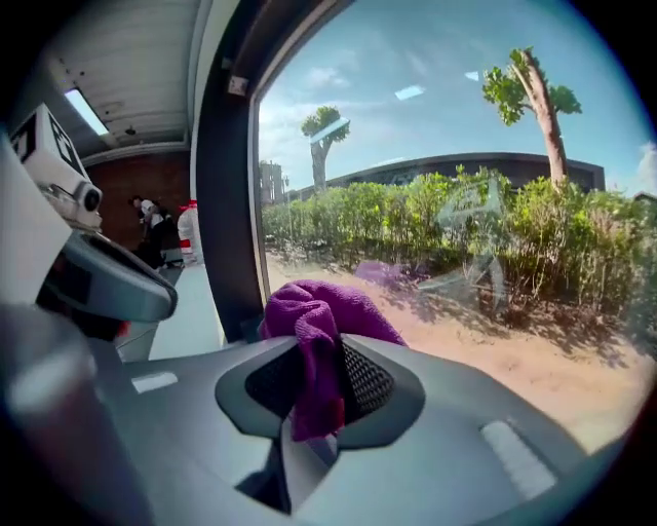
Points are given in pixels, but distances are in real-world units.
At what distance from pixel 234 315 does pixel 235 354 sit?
0.359m

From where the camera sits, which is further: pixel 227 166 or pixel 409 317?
pixel 409 317

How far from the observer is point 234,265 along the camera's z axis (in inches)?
13.14

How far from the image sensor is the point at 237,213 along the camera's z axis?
318 millimetres

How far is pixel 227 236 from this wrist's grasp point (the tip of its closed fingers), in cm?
31.4

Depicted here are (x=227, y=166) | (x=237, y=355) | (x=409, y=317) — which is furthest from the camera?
(x=409, y=317)

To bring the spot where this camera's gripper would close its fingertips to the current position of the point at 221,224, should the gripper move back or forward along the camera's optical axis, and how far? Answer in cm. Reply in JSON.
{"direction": "forward", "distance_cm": 19.4}

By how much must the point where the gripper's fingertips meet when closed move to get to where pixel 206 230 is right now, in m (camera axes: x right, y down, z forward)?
(-0.246, -0.113, 0.176)

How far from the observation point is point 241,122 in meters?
0.270

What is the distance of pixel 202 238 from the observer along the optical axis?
28.0 centimetres

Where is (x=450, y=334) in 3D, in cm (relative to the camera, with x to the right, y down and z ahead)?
(50.7, 30.9, 49.2)

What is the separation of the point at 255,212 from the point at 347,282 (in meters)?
0.868

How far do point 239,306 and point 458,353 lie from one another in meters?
0.712

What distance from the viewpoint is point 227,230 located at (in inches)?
12.24

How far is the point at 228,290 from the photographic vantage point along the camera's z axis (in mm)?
333

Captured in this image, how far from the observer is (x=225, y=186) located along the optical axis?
0.949ft

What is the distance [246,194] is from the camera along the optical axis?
12.66 inches

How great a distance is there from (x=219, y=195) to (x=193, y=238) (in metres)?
0.890

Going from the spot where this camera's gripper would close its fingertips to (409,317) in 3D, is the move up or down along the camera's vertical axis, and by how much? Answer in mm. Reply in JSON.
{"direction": "down", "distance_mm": 226}

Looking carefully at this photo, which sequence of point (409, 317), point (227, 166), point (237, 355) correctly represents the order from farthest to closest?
point (409, 317), point (227, 166), point (237, 355)

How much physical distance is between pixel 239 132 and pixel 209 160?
0.100 m

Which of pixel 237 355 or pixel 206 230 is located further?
pixel 206 230

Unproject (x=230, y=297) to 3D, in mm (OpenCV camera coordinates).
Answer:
(-231, 95, 338)

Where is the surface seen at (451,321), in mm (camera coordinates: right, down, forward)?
(579, 288, 569)

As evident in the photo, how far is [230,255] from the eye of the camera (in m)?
0.324

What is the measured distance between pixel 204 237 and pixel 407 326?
76.7cm

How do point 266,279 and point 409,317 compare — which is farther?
point 409,317
